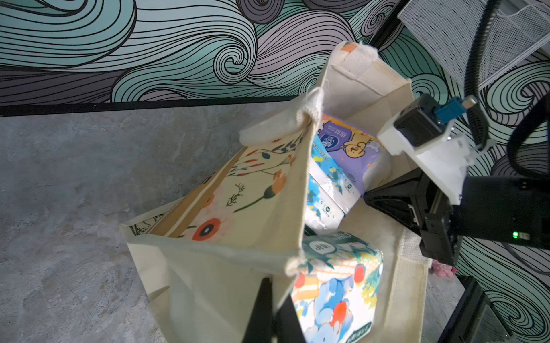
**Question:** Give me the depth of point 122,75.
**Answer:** ~0.403m

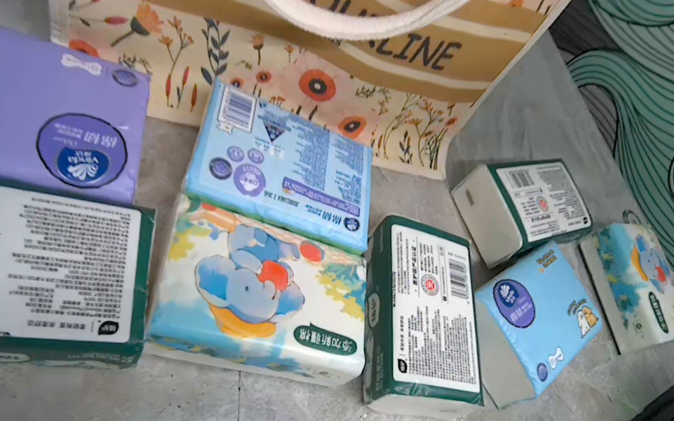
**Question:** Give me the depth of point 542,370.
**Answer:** ~0.383m

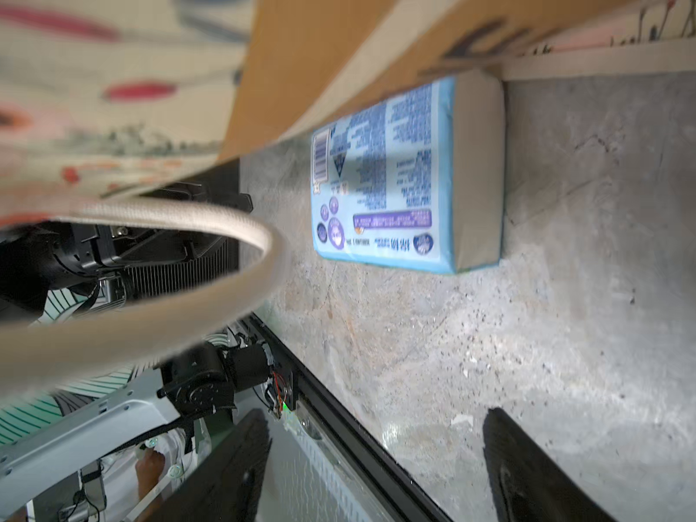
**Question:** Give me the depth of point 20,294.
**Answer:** ~0.274m

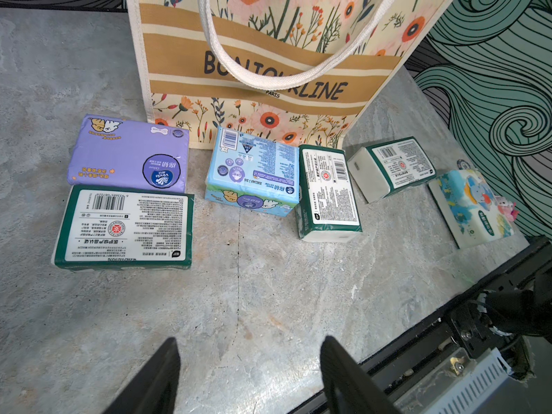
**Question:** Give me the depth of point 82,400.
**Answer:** ~0.222m

